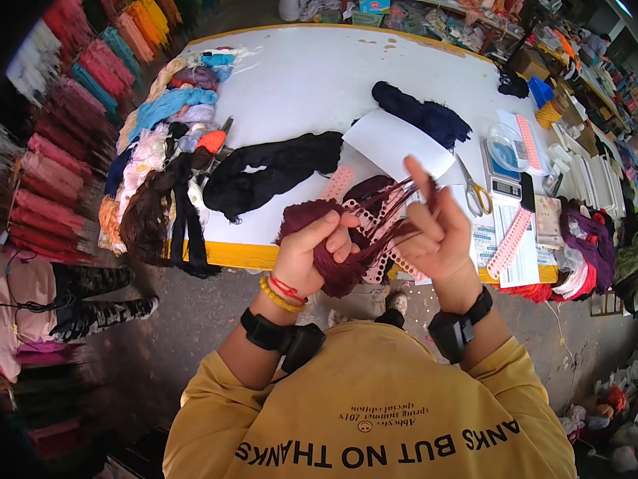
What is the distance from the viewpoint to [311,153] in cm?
65.5

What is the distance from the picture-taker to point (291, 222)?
0.27m

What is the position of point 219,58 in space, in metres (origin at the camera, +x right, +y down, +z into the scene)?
(-0.425, -0.739, 0.744)

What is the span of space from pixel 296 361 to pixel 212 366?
0.11 meters

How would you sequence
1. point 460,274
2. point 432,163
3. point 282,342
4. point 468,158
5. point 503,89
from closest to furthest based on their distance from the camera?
point 460,274 < point 282,342 < point 432,163 < point 468,158 < point 503,89

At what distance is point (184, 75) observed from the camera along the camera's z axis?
25.21 inches

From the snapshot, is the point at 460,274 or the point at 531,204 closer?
the point at 460,274

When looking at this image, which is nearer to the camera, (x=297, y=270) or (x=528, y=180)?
(x=297, y=270)

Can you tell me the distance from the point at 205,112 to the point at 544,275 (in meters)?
1.33

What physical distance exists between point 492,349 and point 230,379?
12.81 inches

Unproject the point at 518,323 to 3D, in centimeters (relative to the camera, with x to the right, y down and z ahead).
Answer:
(138.5, 58.5, 122.0)

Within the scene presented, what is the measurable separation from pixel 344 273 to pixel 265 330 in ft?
0.38

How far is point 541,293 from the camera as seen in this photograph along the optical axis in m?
0.89

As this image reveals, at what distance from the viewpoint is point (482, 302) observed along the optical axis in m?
0.24

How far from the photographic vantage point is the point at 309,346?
27.4 cm

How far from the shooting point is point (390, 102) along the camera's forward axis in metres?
0.69

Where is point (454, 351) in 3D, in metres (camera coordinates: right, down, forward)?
(0.160, 0.135, 0.239)

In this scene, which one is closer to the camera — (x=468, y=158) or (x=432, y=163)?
(x=432, y=163)

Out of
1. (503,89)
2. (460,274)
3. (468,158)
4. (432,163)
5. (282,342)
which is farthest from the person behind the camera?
(503,89)

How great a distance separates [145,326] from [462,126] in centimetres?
181.5

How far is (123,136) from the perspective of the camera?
2.054 feet

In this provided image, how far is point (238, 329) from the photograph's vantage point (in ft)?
0.91

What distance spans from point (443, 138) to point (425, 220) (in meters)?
0.60
